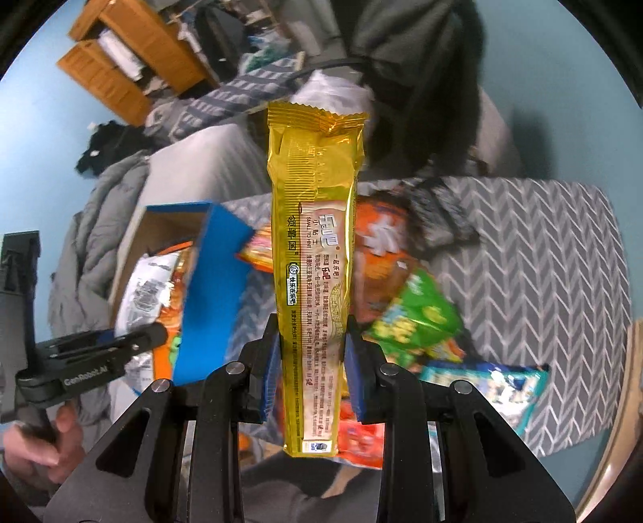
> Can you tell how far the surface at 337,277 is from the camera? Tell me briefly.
Approximately 10.5 centimetres.
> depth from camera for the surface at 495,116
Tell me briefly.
Somewhere near 59.8 centimetres.
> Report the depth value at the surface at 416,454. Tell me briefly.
It's about 4.1 centimetres away.
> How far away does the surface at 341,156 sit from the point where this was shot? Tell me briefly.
9.8 centimetres, roughly.
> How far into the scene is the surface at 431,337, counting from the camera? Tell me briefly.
Its depth is about 18.5 centimetres.
